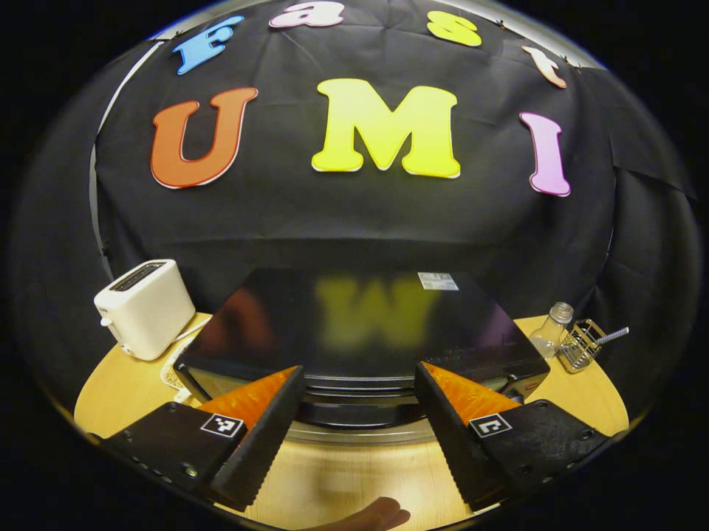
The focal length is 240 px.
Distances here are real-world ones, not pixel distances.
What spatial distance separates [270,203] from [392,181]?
0.294 meters

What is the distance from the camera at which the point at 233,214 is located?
0.510 meters

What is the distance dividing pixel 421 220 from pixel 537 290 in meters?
0.535

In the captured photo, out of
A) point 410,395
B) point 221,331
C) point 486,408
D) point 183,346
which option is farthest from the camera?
point 183,346

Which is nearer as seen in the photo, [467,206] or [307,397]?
[307,397]

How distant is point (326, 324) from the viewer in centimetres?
21.4

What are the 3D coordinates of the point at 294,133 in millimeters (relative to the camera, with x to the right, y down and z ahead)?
(-143, -350, 456)

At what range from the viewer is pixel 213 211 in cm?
49.8

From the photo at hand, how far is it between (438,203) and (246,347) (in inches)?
21.24

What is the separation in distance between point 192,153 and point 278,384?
630 mm

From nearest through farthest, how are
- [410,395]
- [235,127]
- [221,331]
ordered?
[410,395] → [221,331] → [235,127]

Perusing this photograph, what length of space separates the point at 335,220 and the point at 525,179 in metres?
0.560

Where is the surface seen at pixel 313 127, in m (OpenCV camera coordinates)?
(-0.099, -0.364, 0.457)

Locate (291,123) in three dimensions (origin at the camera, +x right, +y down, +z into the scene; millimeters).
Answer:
(-151, -378, 444)

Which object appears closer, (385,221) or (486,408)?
(486,408)

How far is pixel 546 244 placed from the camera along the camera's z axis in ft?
1.896

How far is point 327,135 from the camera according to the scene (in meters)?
0.468

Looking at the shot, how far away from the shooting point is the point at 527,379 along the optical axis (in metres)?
0.136

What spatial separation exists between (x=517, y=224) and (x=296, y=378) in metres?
0.698

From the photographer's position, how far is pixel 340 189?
522 millimetres

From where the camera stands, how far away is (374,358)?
0.172 m

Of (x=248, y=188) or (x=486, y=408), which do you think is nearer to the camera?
(x=486, y=408)

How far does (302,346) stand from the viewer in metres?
0.183
